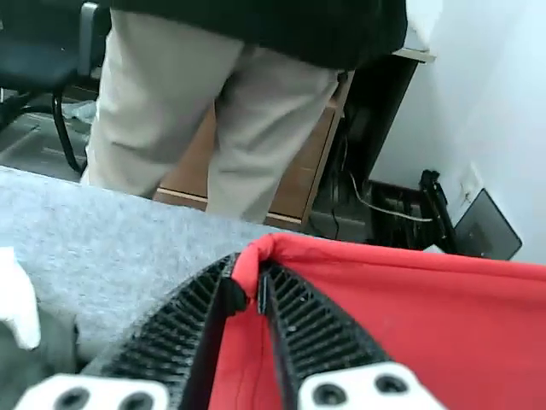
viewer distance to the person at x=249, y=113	0.71m
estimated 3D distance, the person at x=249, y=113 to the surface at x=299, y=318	0.65m
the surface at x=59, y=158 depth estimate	1.58m
